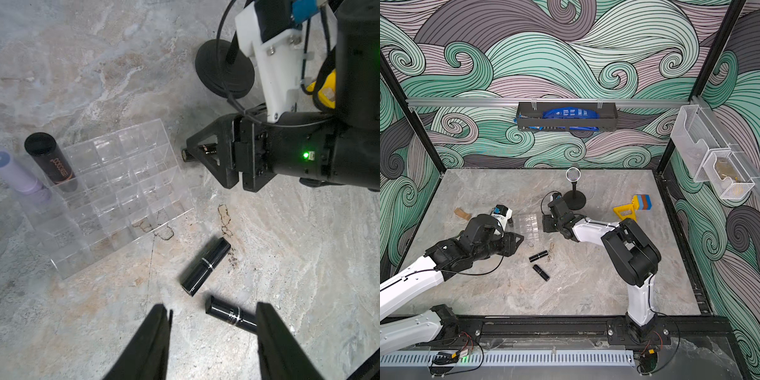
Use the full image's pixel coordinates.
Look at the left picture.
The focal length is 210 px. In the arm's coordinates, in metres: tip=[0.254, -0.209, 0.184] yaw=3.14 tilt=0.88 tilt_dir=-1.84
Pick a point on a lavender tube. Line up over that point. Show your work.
Lavender tube: pixel (12, 171)
Where the gripper would land: (166, 294)
Offset right in the picture ≈ -0.129 m
Offset up in the picture ≈ 0.084 m
Picture right, in the arm's axes = (cos(yaw), sin(yaw)) = (cos(3.14), sin(3.14)) = (-1.000, 0.002)
Picture up, in the arm's axes = (-sin(yaw), cos(yaw)) = (-0.002, -1.000)
Move = offset right × picture right + offset up × picture up = -0.129 × (-1.000, 0.002) + 0.084 × (-0.002, -1.000) = (0.129, -0.084) m
Goal = tip + move = (0.254, -0.209) + (0.129, -0.084) = (0.383, -0.293) m
Distance to move = √(0.129² + (-0.084)²) = 0.154 m
Lined up before moving (within 0.02 m)? 0.154 ≥ 0.02, so no
